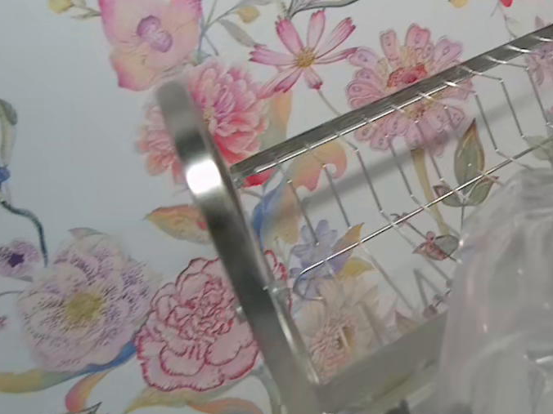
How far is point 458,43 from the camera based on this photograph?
1.912ft

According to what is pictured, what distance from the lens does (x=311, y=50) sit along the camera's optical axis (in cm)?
56.2

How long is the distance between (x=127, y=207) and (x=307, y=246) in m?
0.179

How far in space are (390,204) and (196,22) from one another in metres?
0.272

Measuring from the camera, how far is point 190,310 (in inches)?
24.23

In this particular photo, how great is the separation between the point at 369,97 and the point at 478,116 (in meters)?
0.140

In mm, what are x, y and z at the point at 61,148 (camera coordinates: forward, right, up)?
(552, -177, 53)

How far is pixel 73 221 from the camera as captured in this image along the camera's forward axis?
22.50 inches

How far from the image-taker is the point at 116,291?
0.598 meters

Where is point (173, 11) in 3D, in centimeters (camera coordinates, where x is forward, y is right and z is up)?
(53.2, -8.8, 17.0)

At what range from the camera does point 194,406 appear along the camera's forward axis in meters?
0.642

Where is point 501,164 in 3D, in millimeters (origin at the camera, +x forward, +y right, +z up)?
(638, 276, 48)

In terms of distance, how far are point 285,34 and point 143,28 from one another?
12.7cm

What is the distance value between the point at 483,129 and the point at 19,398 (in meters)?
0.523

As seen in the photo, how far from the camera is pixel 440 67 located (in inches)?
23.21

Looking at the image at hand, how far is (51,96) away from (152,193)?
11.5cm

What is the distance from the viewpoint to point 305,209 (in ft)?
2.003

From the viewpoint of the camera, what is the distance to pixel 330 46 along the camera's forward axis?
1.849 feet
